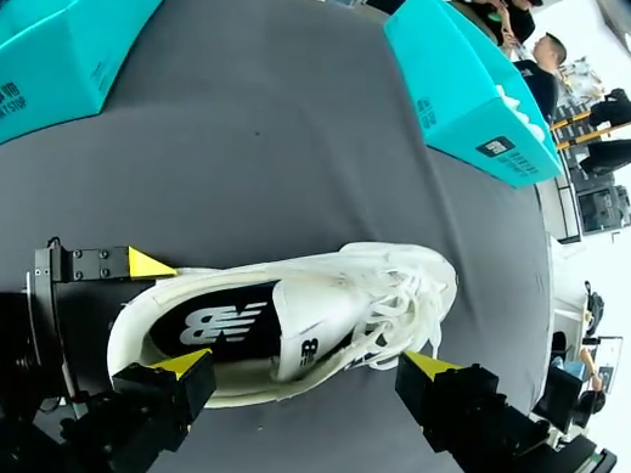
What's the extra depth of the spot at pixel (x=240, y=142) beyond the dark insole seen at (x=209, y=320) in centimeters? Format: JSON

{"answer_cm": 7.5}

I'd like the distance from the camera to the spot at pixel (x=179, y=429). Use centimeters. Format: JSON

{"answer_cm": 5.8}

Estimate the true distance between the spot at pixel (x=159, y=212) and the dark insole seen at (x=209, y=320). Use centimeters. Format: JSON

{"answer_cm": 10.4}

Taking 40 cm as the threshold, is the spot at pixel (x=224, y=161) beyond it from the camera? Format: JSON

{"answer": false}

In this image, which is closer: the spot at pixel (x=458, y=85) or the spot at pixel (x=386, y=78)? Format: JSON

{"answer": "spot at pixel (x=458, y=85)"}

